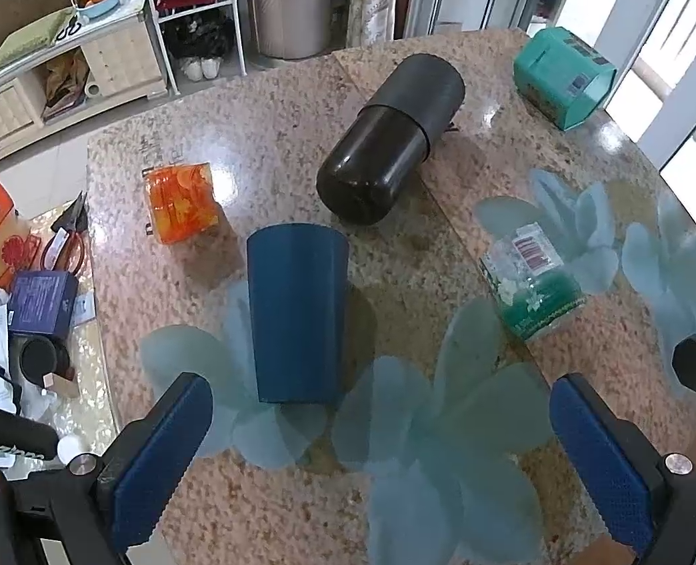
**Question:** Could you check which is nearer to the camera, the point at x=525, y=450 or the point at x=541, y=24? Tell me briefly.
**Answer:** Going with the point at x=525, y=450.

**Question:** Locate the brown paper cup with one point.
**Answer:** I don't see the brown paper cup anywhere in the frame.

**Question:** Does the photo show a teal box? Return a boolean.
**Answer:** true

**Question:** Checking: how far is the point at x=210, y=46 from my camera right now? Answer in a sentence.
**Answer:** It's 143 cm away.

**Question:** At what distance from the camera does the granite table at x=289, y=538 appear? Answer in a sentence.
**Answer:** I'd say 25 cm.

